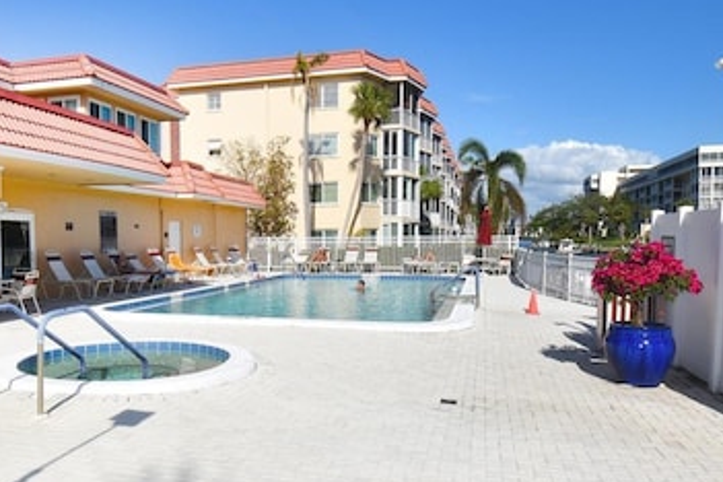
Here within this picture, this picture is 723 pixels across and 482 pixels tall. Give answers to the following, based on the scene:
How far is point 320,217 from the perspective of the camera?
126 feet

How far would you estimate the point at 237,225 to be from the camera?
30.2 metres

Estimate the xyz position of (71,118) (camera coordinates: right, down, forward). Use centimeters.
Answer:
(-607, -256, 1398)

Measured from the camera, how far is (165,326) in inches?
464

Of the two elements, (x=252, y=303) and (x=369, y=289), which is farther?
(x=369, y=289)

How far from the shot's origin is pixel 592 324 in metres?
13.2

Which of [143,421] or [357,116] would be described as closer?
[143,421]

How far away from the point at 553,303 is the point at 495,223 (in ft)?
63.9

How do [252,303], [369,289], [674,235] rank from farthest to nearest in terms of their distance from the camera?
[369,289] → [252,303] → [674,235]

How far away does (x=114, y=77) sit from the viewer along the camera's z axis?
66.2 ft

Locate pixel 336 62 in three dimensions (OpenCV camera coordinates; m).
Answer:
(-1.46, -9.26, 37.07)

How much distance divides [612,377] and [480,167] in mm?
29603

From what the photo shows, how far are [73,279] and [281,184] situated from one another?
19.5 m

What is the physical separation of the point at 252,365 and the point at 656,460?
15.1 ft

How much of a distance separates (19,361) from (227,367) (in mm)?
2602

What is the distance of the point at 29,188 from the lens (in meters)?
15.9

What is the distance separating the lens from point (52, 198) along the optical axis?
16804mm

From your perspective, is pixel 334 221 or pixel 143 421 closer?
pixel 143 421

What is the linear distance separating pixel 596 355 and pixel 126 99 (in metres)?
16.4

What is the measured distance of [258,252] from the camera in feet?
101

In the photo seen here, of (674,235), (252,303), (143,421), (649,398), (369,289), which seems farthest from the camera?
(369,289)

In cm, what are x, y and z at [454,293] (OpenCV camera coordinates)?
(239, 143, 1881)

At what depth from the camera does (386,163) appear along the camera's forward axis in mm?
39686
